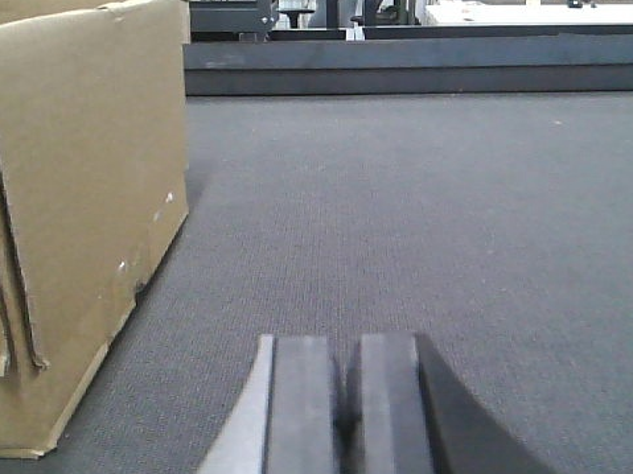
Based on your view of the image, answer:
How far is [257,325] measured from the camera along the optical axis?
16.45 inches

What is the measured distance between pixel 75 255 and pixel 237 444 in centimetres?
27.1

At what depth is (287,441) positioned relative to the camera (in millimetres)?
87

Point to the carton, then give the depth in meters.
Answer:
(60, 172), 0.311 meters

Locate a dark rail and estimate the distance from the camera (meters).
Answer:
(468,45), 0.938 meters

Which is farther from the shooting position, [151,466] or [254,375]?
[151,466]

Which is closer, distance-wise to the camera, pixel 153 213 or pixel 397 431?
pixel 397 431

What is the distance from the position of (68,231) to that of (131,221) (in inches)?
3.85

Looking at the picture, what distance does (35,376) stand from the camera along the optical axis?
30.5cm

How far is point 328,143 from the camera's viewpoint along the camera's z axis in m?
0.756

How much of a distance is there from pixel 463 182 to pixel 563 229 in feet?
0.411

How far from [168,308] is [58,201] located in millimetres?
148

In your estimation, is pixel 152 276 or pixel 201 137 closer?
pixel 152 276

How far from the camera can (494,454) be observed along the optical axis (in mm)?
80

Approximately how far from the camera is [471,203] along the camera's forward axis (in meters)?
0.584

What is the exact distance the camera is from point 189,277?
1.572 ft

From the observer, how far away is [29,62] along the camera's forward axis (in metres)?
0.276

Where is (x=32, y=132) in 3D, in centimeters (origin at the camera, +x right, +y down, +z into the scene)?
(-12.1, -4.5, 28.2)

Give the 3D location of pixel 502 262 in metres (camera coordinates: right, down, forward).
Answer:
(0.138, 0.019, 0.483)
